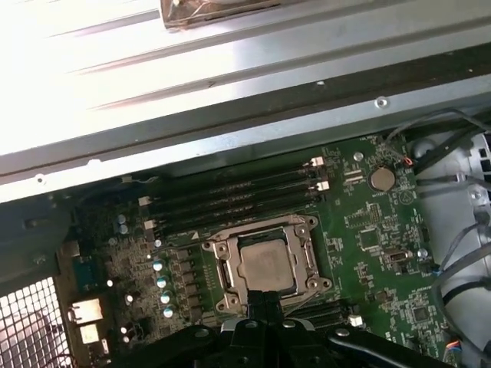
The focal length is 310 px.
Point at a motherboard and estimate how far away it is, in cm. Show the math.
Location: (317, 225)
Endpoints: (103, 297), (428, 243)
Apparent span = √((428 - 103)² + (297 - 243)²) = 329 px
Physical span ≈ 28.3 cm
Distance from the camera = focal length · physical span / apparent span = 310 · 28.3 / 329 = 26.7 cm
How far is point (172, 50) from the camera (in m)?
0.294
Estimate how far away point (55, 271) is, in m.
0.237
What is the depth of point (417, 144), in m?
0.280
